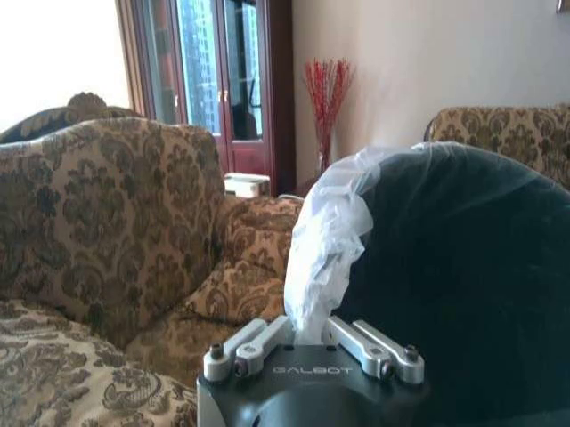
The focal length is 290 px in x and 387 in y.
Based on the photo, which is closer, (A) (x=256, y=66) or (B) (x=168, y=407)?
(B) (x=168, y=407)

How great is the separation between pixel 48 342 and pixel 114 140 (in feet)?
1.839

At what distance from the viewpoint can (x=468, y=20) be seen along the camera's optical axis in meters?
1.951

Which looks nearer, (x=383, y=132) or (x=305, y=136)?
(x=383, y=132)

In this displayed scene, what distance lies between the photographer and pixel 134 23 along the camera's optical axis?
2.730 m

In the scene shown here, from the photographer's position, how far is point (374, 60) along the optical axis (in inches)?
89.11

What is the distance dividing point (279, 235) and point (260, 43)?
4.861 feet

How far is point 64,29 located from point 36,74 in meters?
0.381

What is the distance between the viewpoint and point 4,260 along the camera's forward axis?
720 mm

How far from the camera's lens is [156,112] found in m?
2.890

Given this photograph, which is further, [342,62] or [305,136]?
[305,136]

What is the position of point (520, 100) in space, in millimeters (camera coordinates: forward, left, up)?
(1910, -1553, 579)

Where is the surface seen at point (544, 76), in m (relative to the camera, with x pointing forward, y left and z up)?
(1.837, -1.645, 0.671)

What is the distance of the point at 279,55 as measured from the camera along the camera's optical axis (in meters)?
2.325

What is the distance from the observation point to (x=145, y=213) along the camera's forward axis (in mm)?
1039

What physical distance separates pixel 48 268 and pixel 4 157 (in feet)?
0.800

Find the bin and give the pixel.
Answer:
(463, 267)

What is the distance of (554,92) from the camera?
6.003ft
